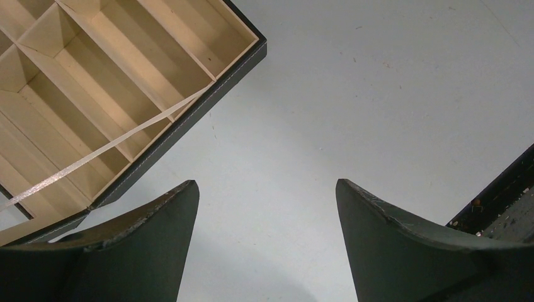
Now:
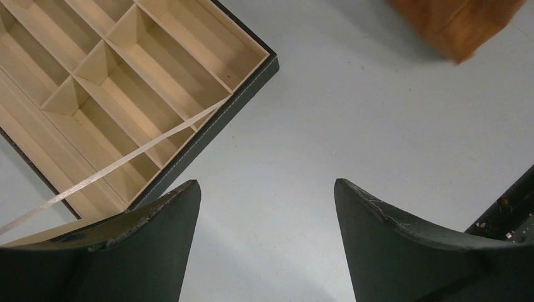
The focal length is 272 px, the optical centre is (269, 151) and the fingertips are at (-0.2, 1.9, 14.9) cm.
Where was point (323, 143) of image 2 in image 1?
[310, 137]
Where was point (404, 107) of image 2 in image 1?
[394, 104]
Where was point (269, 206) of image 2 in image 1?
[250, 202]
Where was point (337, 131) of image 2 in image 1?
[326, 125]
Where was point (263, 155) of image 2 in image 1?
[245, 148]
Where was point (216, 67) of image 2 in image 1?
[195, 47]
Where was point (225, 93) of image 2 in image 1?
[207, 79]
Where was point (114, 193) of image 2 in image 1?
[75, 189]
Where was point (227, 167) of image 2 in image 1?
[205, 160]
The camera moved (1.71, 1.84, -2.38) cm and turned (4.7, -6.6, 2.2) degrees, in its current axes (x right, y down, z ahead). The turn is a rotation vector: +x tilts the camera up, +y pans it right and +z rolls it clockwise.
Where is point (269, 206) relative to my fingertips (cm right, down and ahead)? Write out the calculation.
Match in image 1: (250, 202)
Lens distortion: small
With the camera's turn undone = (250, 202) rotated by (-4.7, 6.6, -2.2) degrees = (284, 226)
Disparity in y = 226 − 206 = 20 px
Pixels from centre = 226 − 151 = 75 px
Depth = (focal length × move down − pixels from centre × move ahead) / disparity = (272 × 1.84 − 75 × (-2.38)) / 20 = (500.48 − (-178.5)) / 20 = 678.98 / 20 = 33.9 cm
Right of the camera = (x − centre x) × depth / focal length = (269 − 269) × 33.9 / 272 = 0.0 cm
Down from the camera = (y − centre y) × depth / focal length = (206 − 151) × 33.9 / 272 = 6.9 cm
Offset = (right, down, depth) − fingertips = (0.0, 6.9, 33.9) − (-0.2, 1.9, 14.9) = (0.2, 5.0, 19.0) cm
Would closing now pinch that exact spot? no
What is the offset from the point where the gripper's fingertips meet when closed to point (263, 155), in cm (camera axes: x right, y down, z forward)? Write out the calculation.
Match in image 1: (245, 148)
Lens distortion: small
With the camera's turn undone = (245, 148) rotated by (-4.7, 6.6, -2.2) degrees = (277, 171)
Disparity in y = 171 − 155 = 16 px
Pixels from centre = 171 − 151 = 20 px
Depth = (focal length × move down − pixels from centre × move ahead) / disparity = (272 × 1.84 − 20 × (-2.38)) / 16 = (500.48 − (-47.6)) / 16 = 548.08 / 16 = 34.3 cm
Right of the camera = (x − centre x) × depth / focal length = (263 − 269) × 34.3 / 272 = -0.8 cm
Down from the camera = (y − centre y) × depth / focal length = (155 − 151) × 34.3 / 272 = 0.5 cm
Offset = (right, down, depth) − fingertips = (-0.8, 0.5, 34.3) − (-0.2, 1.9, 14.9) = (-0.6, -1.4, 19.4) cm
Would closing now pinch that exact spot? no
